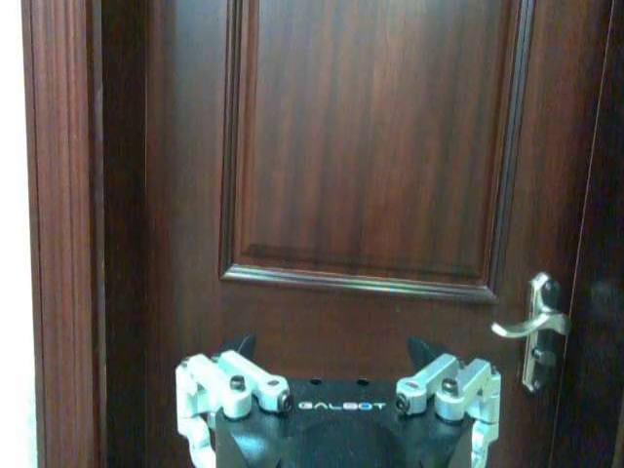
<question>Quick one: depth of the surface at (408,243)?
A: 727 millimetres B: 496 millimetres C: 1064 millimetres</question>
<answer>B: 496 millimetres</answer>
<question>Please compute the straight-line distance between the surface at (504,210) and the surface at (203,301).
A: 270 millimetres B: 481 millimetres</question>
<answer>B: 481 millimetres</answer>
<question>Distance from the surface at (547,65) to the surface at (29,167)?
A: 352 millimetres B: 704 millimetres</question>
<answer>B: 704 millimetres</answer>
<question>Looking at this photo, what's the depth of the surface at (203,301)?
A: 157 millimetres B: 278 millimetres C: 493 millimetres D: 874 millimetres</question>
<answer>C: 493 millimetres</answer>
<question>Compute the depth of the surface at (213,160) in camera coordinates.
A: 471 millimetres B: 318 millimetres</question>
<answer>A: 471 millimetres</answer>
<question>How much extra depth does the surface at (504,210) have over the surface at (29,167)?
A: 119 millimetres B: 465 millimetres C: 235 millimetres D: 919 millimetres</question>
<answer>A: 119 millimetres</answer>
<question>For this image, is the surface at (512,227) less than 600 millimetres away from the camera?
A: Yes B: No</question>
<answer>A: Yes</answer>
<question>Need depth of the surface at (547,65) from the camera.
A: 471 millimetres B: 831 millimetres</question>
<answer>A: 471 millimetres</answer>
